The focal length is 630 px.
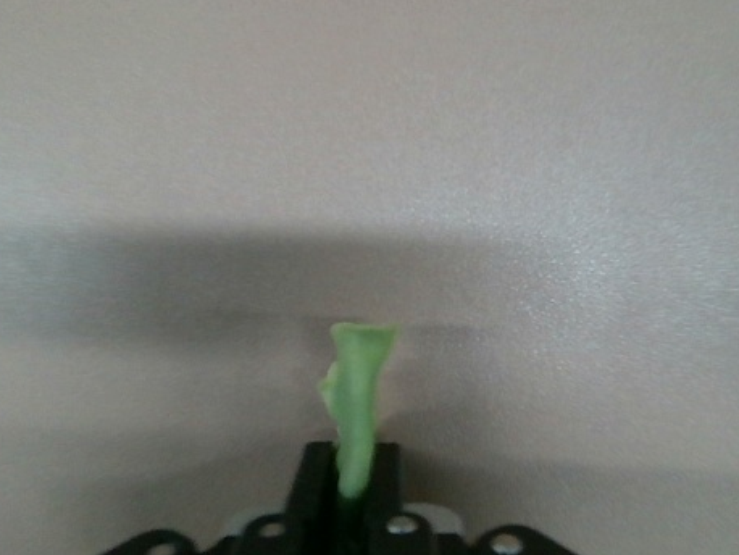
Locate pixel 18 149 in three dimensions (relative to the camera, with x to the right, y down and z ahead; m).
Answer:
(-0.098, -0.036, 0.174)

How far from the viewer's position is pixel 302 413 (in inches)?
6.64

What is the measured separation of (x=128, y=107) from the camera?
17.1 cm

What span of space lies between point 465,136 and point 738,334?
0.288 ft

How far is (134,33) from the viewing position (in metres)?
0.171

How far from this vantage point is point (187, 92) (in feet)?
0.557

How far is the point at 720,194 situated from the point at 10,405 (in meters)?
0.199

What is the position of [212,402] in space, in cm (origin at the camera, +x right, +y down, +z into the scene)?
(-4.2, 3.3, 17.1)

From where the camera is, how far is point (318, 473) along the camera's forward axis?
0.477ft

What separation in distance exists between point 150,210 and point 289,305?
46mm

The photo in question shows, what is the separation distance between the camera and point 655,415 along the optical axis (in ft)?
0.528

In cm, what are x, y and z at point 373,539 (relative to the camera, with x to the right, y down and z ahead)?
(0.1, 4.8, 11.6)

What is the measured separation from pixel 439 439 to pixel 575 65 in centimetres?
10.5

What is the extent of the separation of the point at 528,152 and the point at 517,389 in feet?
0.205

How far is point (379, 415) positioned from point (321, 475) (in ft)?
0.091

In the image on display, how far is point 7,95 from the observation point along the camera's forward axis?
17.4cm

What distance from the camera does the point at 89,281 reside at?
17.3 cm

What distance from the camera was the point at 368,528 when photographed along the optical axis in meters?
0.121
